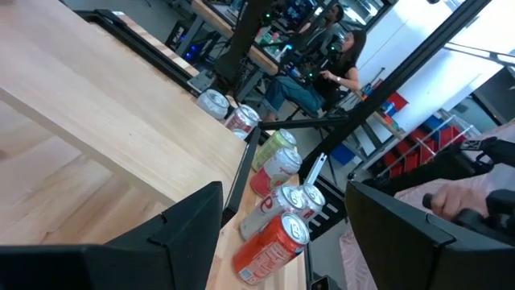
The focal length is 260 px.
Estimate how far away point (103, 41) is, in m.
0.338
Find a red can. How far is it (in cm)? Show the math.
Pixel: (282, 166)
Edges: (256, 192), (296, 152)
Size in the image = √((296 - 256)² + (192 - 152)²) = 57 px
Actual size ≈ 12.8 cm
Depth = focal length × actual size / size in the image = 260 × 12.8 / 57 = 58.4 cm
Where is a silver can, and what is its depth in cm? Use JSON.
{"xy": [314, 197], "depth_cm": 46.5}
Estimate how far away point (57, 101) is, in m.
0.220
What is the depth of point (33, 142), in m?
0.335
